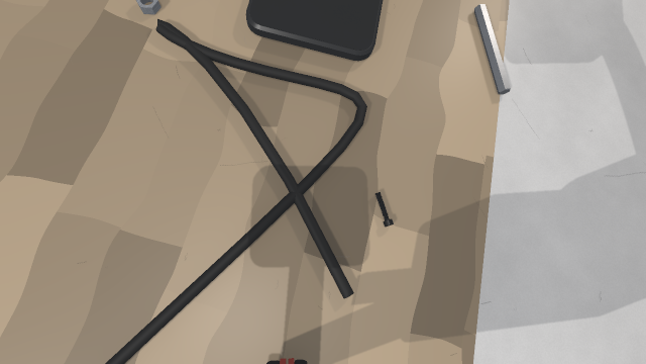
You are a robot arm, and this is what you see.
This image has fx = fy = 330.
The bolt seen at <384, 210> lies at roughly 162 mm from the camera.
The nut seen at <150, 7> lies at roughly 170 mm from the camera.
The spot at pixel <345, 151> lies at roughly 170 mm from the camera.
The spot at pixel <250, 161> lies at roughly 162 mm from the camera.
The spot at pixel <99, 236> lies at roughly 144 mm from the camera.
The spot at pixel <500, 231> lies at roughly 172 mm from the camera.
